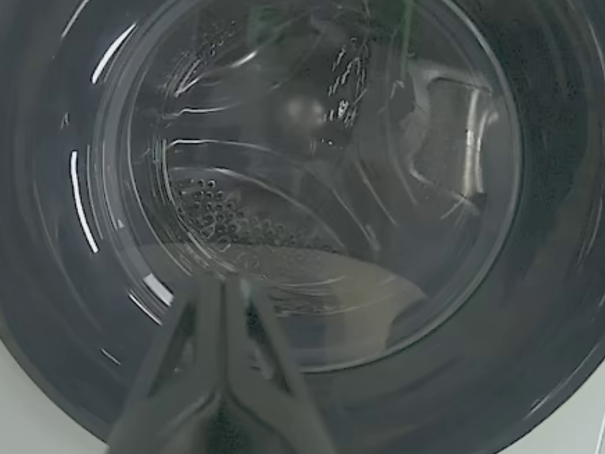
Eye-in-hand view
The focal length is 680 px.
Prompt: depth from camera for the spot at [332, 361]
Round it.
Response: 52 cm

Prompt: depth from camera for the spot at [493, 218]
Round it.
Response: 49 cm

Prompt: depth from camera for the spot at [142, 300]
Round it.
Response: 53 cm

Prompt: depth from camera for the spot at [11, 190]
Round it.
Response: 46 cm

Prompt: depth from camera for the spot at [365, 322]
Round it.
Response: 51 cm

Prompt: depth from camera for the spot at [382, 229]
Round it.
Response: 51 cm

